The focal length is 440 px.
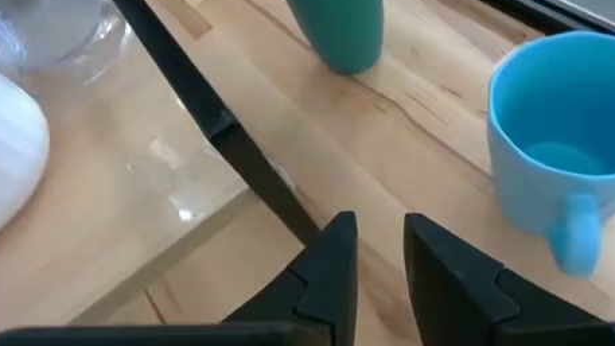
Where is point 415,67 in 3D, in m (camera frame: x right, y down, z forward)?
(0.090, -0.087, 0.355)

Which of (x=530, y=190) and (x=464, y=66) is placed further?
(x=464, y=66)

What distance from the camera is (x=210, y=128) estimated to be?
140 millimetres

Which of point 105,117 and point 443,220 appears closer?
point 105,117

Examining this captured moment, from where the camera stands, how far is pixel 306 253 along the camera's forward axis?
0.081 metres

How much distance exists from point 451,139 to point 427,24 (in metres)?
0.122

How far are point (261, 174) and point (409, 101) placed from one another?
0.211m

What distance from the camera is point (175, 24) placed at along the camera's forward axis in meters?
0.479

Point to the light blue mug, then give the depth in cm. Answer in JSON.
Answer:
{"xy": [590, 129], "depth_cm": 24.9}

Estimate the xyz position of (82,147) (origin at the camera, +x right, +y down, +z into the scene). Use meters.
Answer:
(-0.098, -0.011, 0.202)

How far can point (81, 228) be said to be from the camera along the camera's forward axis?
17.9 centimetres

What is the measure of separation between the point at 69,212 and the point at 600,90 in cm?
26.5

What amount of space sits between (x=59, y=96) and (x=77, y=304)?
0.112m

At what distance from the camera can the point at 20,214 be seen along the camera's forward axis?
19.2 cm

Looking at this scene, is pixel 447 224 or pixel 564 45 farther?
pixel 447 224

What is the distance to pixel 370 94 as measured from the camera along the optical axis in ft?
1.163

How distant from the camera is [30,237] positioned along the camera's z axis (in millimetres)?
184

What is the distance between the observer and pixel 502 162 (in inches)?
8.42
